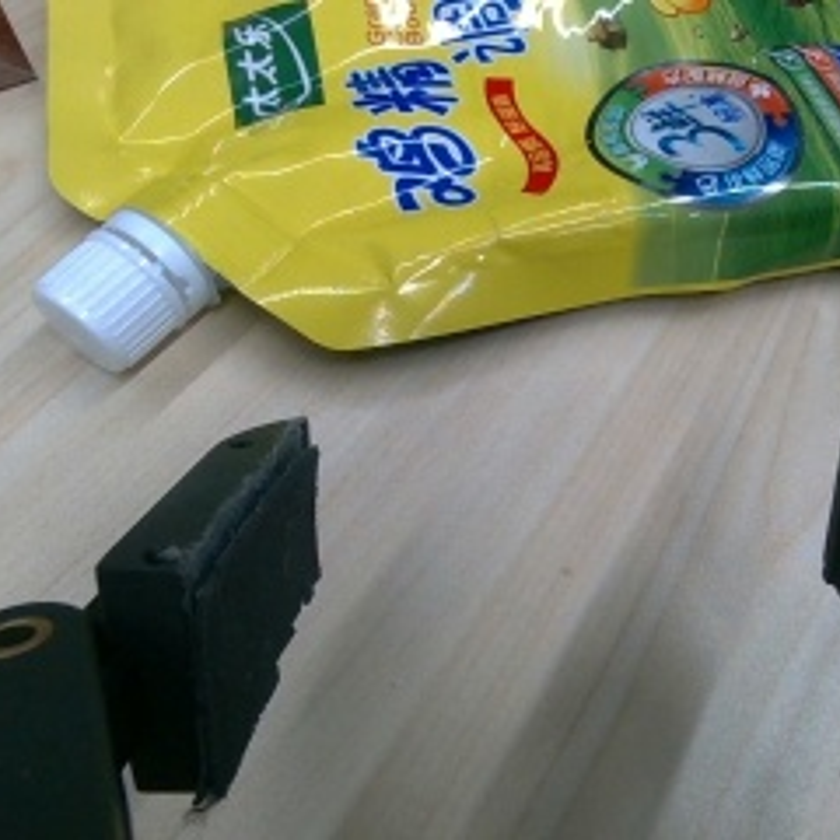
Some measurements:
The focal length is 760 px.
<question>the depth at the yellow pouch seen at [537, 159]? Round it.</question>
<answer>The depth is 0.14 m.</answer>
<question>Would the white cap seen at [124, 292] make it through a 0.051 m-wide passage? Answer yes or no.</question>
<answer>Yes</answer>
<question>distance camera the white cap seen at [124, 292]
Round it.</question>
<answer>Estimated at 0.13 m.</answer>
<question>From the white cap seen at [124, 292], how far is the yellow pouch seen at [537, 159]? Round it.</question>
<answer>Roughly 0.08 m in a straight line.</answer>
